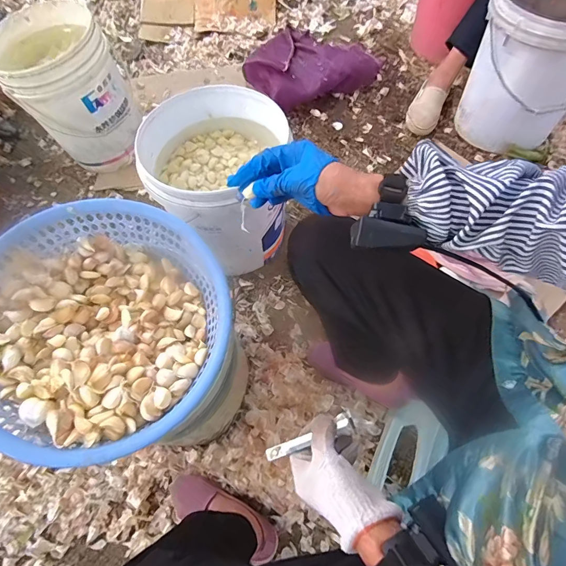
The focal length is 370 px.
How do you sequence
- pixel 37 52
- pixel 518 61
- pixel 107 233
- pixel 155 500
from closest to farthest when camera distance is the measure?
pixel 107 233, pixel 155 500, pixel 518 61, pixel 37 52

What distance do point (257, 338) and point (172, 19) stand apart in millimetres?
1409

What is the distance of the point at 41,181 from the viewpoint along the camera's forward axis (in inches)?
46.65

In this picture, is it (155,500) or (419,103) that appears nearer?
(155,500)

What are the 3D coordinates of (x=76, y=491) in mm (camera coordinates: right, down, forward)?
(-427, 430, 753)

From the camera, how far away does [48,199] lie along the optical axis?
1.152m

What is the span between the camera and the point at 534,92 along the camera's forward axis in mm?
936

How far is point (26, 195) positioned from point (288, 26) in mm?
1183

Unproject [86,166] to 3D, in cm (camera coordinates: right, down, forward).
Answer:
(-63.4, -37.4, 115.5)

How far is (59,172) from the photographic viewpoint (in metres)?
1.193

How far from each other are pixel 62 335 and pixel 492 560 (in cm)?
52.5

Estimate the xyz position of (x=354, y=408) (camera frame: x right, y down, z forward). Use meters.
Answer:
(0.150, 0.265, 0.783)

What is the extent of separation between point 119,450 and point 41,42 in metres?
1.131

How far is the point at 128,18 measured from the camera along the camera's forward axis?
149.5 cm

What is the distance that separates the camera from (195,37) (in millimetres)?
1429

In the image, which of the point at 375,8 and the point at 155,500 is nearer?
the point at 155,500

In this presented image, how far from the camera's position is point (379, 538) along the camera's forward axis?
33.6 cm

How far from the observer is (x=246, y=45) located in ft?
4.628

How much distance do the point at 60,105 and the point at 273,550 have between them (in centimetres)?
114.4

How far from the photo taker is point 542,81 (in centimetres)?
90.7

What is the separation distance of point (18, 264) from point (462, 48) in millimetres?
1318

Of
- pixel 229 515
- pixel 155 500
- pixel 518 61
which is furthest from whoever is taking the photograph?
pixel 518 61

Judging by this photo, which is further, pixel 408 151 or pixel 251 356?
pixel 408 151
